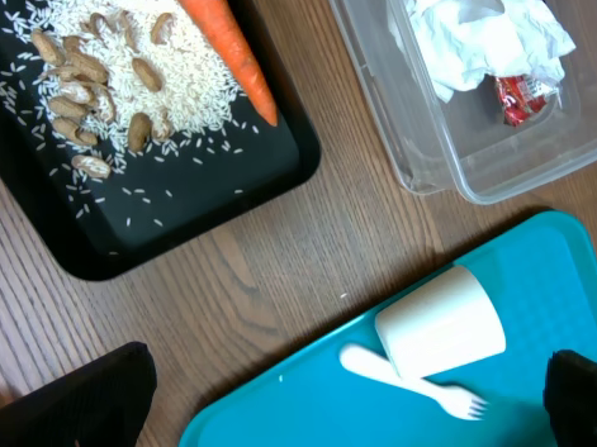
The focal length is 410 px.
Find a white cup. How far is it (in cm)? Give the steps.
Location: (439, 327)
Edges: (388, 354), (490, 303)
Span in pixels = √((490 - 388)² + (354 - 303)²) = 114 px
True span ≈ 9.0 cm
Distance from the camera = focal length · true span / span in pixels = 410 · 9.0 / 114 = 32.4 cm
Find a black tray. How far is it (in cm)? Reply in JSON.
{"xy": [98, 246], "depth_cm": 29.9}
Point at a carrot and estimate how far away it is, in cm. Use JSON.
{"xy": [236, 52], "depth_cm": 28.3}
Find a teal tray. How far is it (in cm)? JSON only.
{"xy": [308, 404], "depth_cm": 35.6}
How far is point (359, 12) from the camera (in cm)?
32.7
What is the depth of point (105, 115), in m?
0.285
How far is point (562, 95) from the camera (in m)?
0.375
